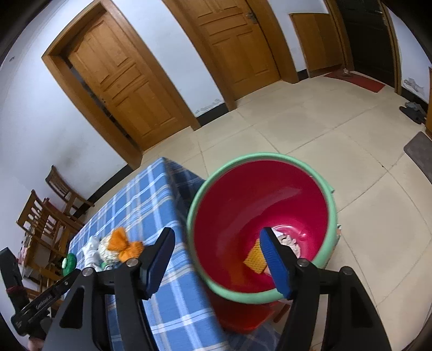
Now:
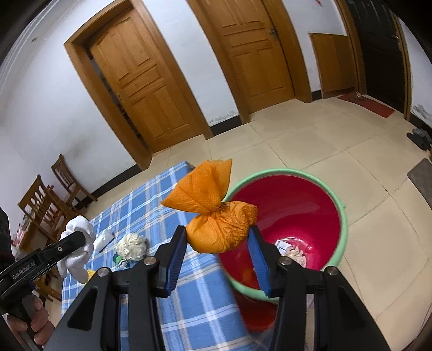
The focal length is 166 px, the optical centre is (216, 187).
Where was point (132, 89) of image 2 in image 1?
[115, 91]
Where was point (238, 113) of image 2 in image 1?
[223, 101]
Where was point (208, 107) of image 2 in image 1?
[192, 99]
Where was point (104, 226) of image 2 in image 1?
[93, 232]
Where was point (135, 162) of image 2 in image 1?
[126, 163]
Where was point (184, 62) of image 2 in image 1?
[162, 56]
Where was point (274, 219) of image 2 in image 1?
[261, 208]
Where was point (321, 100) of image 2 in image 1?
[308, 79]
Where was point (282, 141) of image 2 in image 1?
[270, 125]
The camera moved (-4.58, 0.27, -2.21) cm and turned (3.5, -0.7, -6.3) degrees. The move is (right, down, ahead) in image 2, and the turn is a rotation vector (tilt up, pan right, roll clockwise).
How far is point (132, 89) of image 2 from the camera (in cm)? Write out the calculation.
Match in image 1: (115, 91)
Lens distortion: too large to triangulate
Depth by eye: about 153.1 cm
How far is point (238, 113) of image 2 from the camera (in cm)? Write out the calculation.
Match in image 1: (223, 101)
Lens distortion: too large to triangulate
Depth by eye: about 167.4 cm
